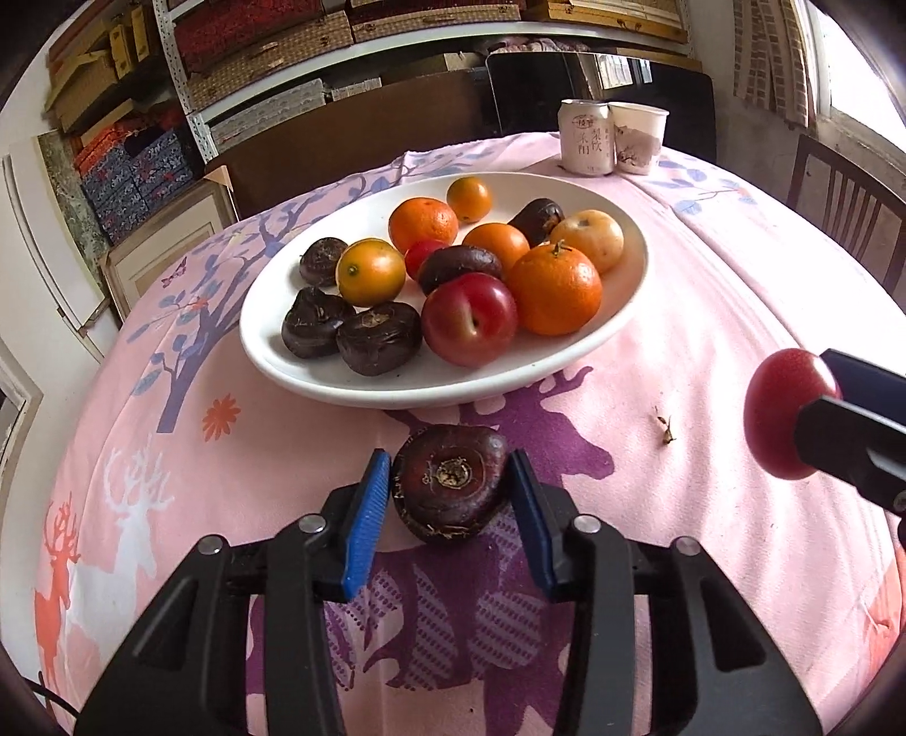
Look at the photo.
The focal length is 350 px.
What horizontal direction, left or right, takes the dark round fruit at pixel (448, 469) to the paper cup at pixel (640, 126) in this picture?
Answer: right
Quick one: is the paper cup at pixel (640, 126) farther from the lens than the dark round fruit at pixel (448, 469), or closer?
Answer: farther
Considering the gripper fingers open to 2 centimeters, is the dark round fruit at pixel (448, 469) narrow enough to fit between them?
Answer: no
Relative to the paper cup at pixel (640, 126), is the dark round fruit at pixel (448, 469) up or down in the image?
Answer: down
